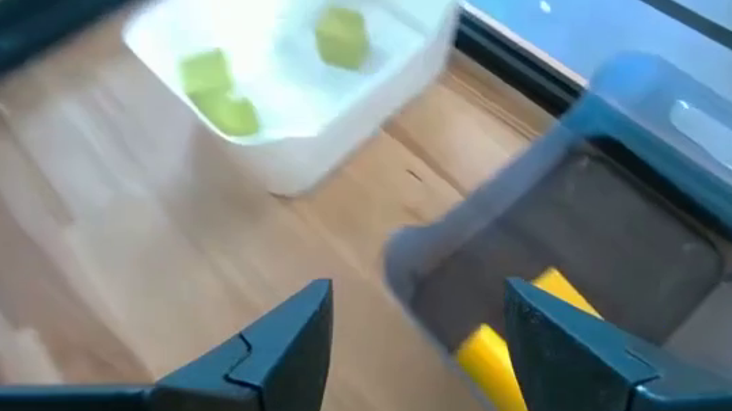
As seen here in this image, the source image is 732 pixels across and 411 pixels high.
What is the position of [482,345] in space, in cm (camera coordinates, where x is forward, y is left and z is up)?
(23.0, -6.2, -7.5)

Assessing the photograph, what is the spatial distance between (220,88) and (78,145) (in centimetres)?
15.3

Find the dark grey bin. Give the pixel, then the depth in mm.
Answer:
(644, 220), 287 mm

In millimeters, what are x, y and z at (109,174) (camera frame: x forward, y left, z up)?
(342, 196, 24)

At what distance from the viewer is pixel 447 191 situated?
1.022 feet

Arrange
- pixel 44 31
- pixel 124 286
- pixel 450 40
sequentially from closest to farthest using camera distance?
pixel 124 286
pixel 450 40
pixel 44 31

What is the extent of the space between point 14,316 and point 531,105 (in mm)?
395

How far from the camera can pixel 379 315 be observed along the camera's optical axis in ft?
0.90

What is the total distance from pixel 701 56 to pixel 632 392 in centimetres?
42.0

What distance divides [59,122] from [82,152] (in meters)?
0.04

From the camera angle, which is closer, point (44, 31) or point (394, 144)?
point (394, 144)

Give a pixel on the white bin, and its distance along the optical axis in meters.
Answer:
[294,76], 0.365 meters

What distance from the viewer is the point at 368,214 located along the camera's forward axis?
0.31 meters

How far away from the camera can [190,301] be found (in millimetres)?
289

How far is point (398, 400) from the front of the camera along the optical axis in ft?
0.82

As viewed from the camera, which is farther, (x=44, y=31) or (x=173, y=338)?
(x=44, y=31)

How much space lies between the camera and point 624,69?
245mm

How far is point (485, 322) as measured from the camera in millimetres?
267

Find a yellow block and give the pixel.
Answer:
(503,362)

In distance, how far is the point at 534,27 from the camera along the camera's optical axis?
14.64 inches
